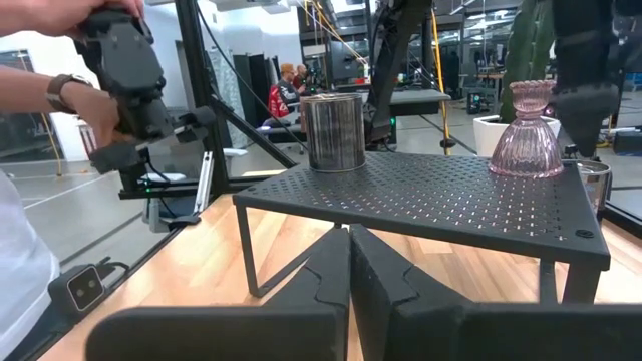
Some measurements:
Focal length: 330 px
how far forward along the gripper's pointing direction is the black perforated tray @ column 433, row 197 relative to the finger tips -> Estimated 7.2 in.
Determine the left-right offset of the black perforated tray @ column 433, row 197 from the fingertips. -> Around 3.8 in to the right.
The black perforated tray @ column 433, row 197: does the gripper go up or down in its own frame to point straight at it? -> Move the gripper down.
